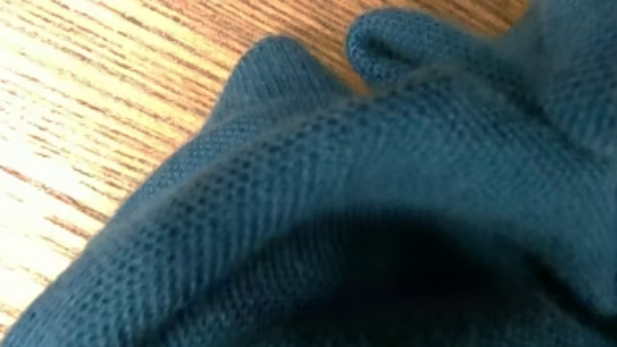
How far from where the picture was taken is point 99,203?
98mm

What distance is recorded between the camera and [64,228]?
3.90 inches

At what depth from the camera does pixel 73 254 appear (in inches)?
3.97

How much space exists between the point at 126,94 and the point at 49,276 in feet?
0.133

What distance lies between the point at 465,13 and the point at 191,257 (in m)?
0.062

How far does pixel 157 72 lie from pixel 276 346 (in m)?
0.053

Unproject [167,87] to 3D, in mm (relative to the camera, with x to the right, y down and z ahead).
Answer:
(-25, -15, 92)

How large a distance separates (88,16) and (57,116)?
19mm

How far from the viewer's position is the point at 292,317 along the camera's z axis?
64 mm

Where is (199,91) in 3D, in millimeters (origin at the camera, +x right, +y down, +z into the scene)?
(-19, -14, 92)

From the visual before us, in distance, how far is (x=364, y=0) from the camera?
0.288 ft

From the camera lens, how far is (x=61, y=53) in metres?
0.090

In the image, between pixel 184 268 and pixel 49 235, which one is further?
pixel 49 235

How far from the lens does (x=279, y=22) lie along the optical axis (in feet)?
0.291

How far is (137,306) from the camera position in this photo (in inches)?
2.32

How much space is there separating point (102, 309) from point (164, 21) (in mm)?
51

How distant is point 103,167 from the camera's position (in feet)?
0.314

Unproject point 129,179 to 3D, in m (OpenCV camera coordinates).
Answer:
(-0.033, 0.001, 0.096)

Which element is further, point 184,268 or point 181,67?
point 181,67
